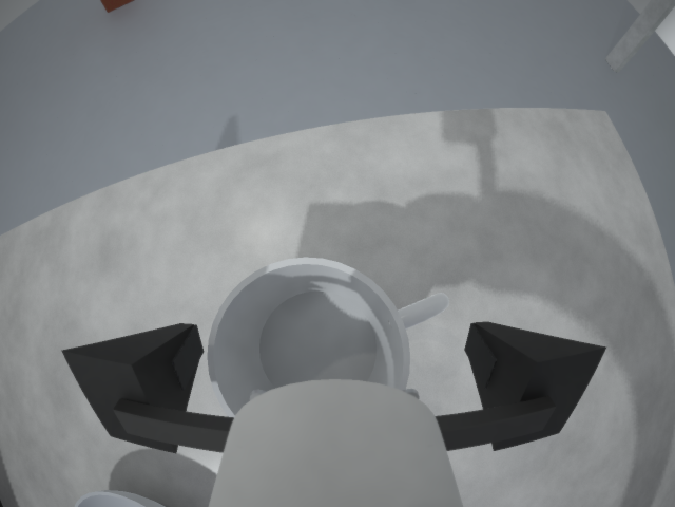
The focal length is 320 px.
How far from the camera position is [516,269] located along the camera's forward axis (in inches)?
9.08

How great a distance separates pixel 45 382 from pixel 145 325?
15.1 centimetres

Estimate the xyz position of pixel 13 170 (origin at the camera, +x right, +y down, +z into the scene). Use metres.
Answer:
(-1.867, -0.477, 1.081)

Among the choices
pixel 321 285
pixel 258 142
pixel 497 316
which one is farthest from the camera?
pixel 258 142

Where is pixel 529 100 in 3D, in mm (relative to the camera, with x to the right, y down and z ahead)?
(899, -712, 1166)

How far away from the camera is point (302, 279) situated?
0.172 metres

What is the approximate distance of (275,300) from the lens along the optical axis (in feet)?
0.651

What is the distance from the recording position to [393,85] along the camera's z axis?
115.4 centimetres

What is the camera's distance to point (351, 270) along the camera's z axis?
13.6 centimetres

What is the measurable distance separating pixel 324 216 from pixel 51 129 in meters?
1.925

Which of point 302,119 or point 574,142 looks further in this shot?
point 302,119

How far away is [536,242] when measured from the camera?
0.777ft

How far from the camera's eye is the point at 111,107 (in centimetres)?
114.9

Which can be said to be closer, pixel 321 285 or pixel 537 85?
pixel 321 285

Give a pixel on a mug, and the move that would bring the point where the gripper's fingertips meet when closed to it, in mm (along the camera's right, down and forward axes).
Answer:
(310, 331), offset (-17, 19, 96)

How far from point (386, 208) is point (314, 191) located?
2.27 inches

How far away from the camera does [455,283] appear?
0.747 ft

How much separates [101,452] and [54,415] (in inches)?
2.72
